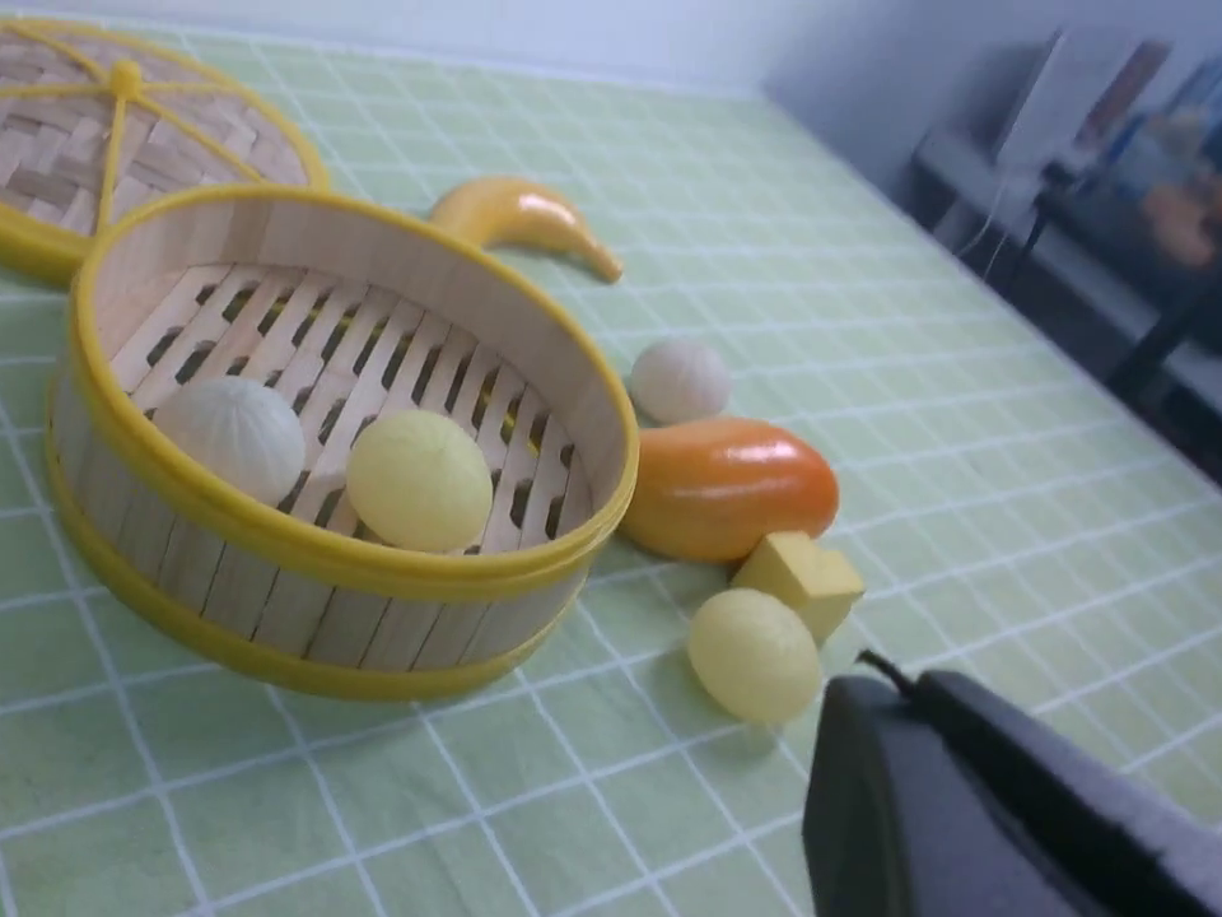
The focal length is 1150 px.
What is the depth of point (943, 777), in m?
0.095
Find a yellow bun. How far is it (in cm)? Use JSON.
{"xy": [751, 647], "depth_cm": 43.3}
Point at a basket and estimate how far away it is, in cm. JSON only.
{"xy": [293, 288], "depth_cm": 50.0}
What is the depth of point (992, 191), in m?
1.156
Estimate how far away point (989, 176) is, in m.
1.155
